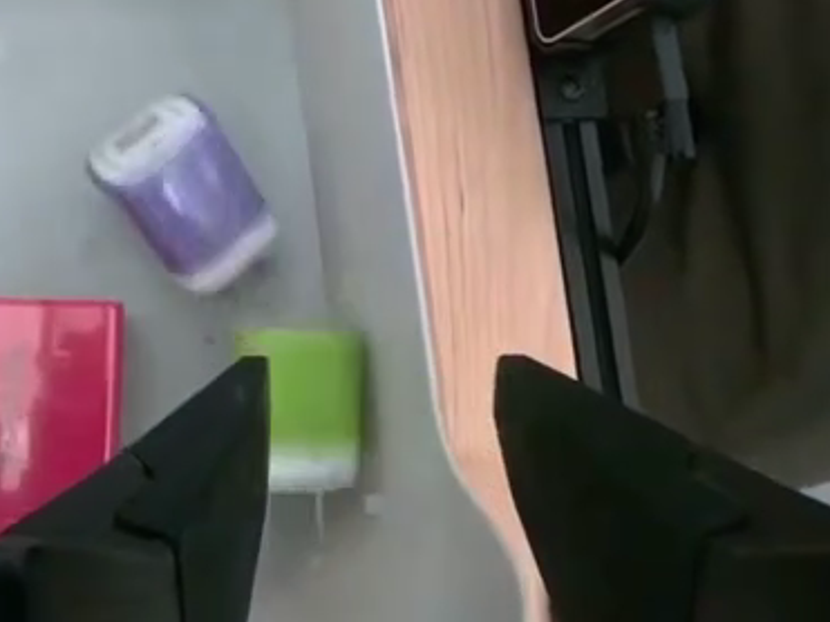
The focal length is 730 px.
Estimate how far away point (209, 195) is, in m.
0.18
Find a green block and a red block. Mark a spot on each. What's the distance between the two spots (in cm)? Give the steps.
Green block: pixel (307, 399), depth ≈ 16.6 cm
Red block: pixel (10, 412), depth ≈ 15.4 cm
Offset in the image plane ≈ 6.3 cm
Depth offset = 16.6 − 15.4 = 1.2 cm
Distance = √(offset in the image plane² + depth offset²) = √(6.3² + 1.2²) = 6.4 cm
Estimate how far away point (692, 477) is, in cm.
6.7
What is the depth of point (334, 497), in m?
0.19
